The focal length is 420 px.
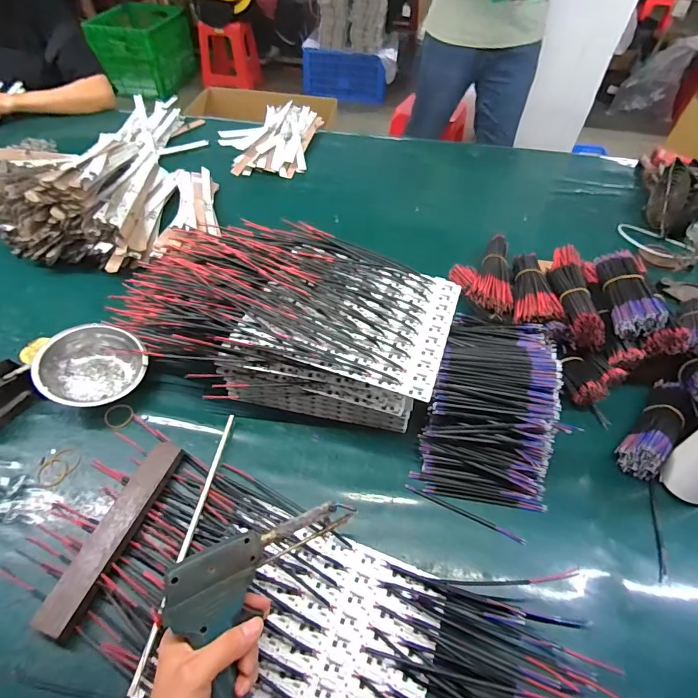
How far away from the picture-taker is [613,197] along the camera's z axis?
93.4cm

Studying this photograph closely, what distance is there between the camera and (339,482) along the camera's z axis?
1.659 feet

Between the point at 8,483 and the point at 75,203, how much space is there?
42.0 centimetres

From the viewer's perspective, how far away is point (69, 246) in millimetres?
685

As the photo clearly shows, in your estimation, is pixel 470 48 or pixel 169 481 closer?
pixel 169 481

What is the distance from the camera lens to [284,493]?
49.5 centimetres

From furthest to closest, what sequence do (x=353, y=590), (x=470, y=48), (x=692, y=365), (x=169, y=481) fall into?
(x=470, y=48) > (x=692, y=365) > (x=169, y=481) > (x=353, y=590)

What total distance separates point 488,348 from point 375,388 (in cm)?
16.3

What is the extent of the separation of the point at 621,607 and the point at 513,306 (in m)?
0.394

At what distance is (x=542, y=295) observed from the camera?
0.622 meters

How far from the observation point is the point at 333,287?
21.51 inches

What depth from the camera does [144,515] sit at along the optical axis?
45.5 cm

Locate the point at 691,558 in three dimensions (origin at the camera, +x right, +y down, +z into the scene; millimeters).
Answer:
(380, 233, 463)

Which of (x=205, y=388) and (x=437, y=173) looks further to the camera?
(x=437, y=173)

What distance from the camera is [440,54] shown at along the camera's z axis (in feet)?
4.381

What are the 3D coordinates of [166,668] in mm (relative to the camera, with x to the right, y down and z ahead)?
(-143, 251, 328)

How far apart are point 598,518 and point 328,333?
384 millimetres

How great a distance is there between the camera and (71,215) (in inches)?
25.61

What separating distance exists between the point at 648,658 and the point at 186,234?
2.604 ft

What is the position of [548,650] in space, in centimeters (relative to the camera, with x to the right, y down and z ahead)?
(19.1, 28.8, 40.0)

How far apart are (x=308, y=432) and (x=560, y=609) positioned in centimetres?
33.5

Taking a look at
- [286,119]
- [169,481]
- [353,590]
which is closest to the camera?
[353,590]

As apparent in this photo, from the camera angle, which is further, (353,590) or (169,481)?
(169,481)
